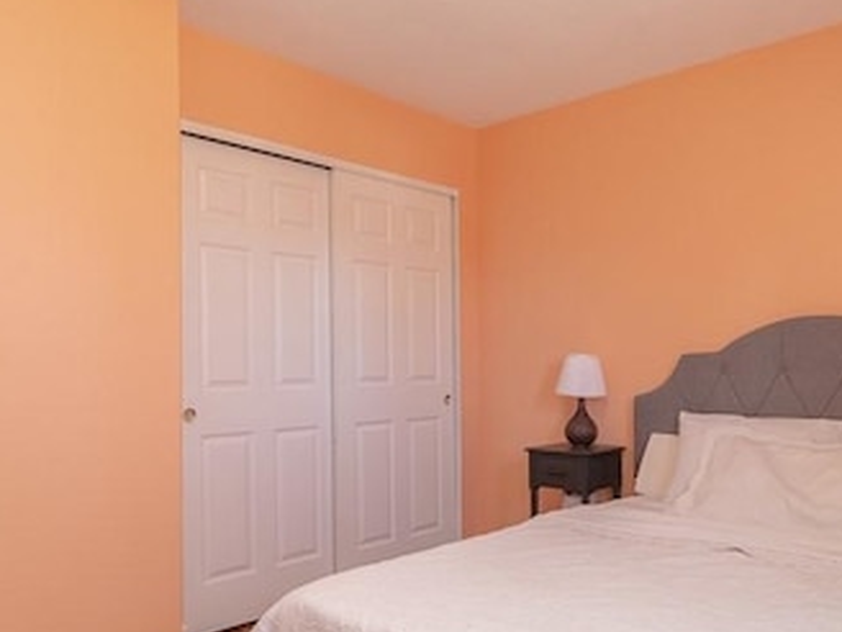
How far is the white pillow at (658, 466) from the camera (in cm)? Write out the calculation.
Edge pixels: (667, 433), (649, 499)
Actual size: about 28.8 cm
Size in the image = sqrt((667 - 649)^2 + (499 - 433)^2) = 68 px
Focal length: about 760 px
Depth = focal length * actual size / size in the image = 760 * 28.8 / 68 = 321.9 cm
